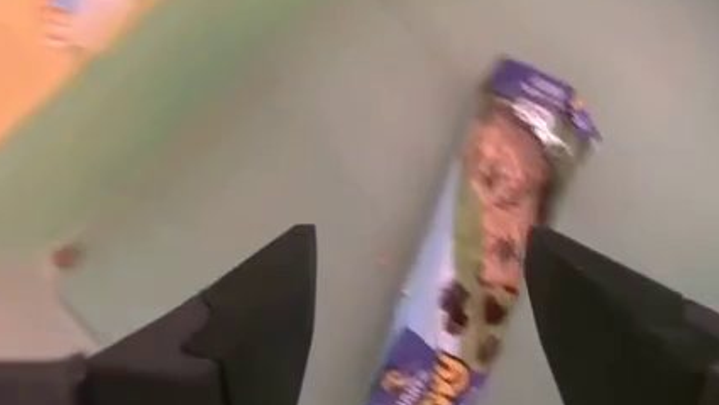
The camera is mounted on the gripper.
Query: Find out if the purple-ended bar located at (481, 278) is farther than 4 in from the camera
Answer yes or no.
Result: Yes
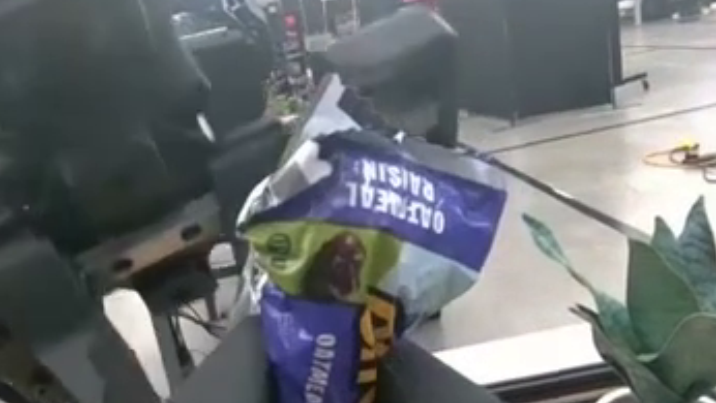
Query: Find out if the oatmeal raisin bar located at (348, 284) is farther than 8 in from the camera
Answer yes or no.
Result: No
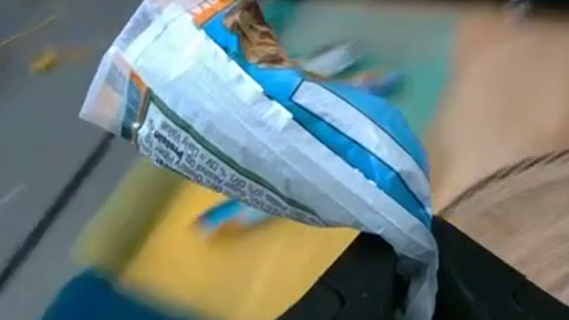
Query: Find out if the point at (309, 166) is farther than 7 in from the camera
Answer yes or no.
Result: No
